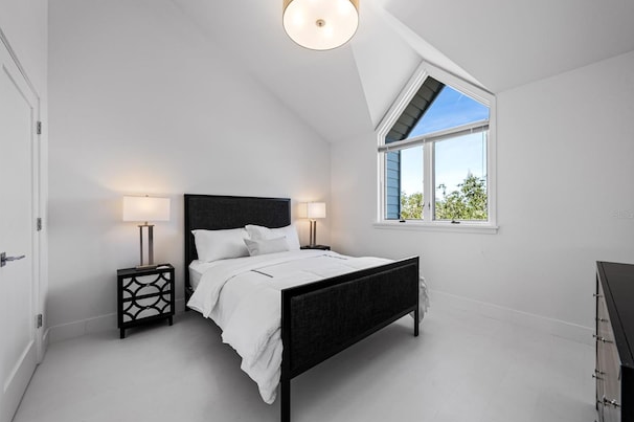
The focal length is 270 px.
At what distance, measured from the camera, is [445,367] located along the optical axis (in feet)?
6.63

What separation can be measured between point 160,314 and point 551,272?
377cm

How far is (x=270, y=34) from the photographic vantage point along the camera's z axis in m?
3.15

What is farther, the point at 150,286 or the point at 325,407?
the point at 150,286

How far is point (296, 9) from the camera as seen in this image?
1989 mm

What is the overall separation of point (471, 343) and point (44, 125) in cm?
406

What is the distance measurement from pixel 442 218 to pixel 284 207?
2.18 m

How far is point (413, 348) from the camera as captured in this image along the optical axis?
230cm

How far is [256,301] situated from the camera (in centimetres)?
175

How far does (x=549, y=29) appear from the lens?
7.23 ft

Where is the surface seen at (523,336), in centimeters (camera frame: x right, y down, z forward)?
(189, 115, 248)

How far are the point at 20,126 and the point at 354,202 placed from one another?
3.65 metres

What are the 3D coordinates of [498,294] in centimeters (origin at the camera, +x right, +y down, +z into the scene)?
(193, 89, 289)

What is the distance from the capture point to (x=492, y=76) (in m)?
2.76

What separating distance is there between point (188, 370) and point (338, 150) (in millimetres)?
3697

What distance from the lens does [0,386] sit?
1339mm

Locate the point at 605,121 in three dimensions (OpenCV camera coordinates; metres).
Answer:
(2.42, -0.75, 2.31)

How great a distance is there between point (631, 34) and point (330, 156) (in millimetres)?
3466

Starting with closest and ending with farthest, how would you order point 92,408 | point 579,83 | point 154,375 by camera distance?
1. point 92,408
2. point 154,375
3. point 579,83

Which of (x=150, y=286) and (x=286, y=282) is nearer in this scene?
(x=286, y=282)

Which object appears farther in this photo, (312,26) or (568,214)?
(568,214)

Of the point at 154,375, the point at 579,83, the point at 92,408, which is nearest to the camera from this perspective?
the point at 92,408

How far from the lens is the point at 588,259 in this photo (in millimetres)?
2379
